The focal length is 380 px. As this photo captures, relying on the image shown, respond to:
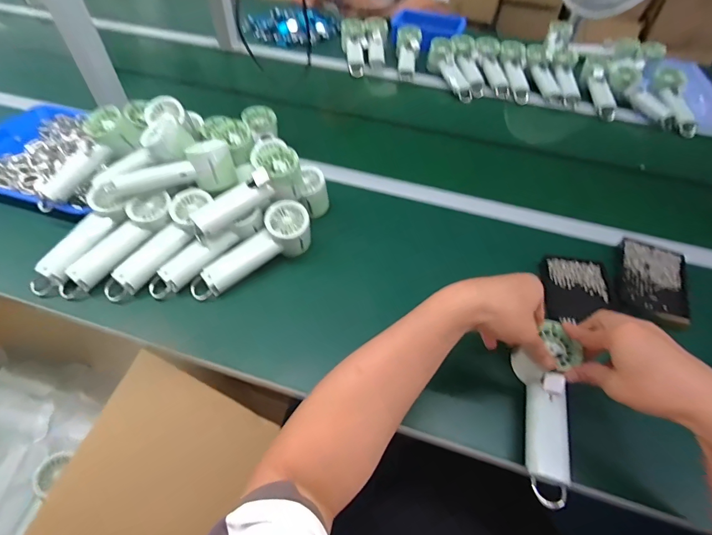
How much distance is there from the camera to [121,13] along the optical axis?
1691mm

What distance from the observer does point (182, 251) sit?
55.6 cm

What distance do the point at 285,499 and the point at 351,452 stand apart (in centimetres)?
8.2

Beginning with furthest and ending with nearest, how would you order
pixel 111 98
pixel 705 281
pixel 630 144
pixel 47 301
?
pixel 630 144
pixel 111 98
pixel 705 281
pixel 47 301

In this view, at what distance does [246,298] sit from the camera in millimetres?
568

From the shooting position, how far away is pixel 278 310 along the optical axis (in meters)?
0.576

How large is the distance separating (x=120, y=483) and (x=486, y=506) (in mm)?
465

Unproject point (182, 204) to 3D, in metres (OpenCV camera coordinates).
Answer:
(-0.261, -0.095, 0.577)

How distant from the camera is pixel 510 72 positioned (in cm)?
98.1

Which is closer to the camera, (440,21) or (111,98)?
(111,98)

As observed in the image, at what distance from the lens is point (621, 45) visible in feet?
3.618

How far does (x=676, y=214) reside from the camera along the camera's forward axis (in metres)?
0.872

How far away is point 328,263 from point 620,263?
450 millimetres

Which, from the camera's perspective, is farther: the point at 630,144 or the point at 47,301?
the point at 630,144

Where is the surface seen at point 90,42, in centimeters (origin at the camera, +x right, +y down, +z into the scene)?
(-48.2, -40.8, 69.5)

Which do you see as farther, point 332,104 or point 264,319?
point 332,104

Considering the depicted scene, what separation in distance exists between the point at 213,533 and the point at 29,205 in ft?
2.029

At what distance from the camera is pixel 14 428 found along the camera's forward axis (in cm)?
66.9

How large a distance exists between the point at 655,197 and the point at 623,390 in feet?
2.346

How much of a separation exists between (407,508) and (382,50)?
106.3cm

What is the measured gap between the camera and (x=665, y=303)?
1.780 ft

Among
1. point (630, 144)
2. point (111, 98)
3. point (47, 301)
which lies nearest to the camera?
point (47, 301)

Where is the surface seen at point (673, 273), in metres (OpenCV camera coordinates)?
(0.484, 0.010, 0.584)
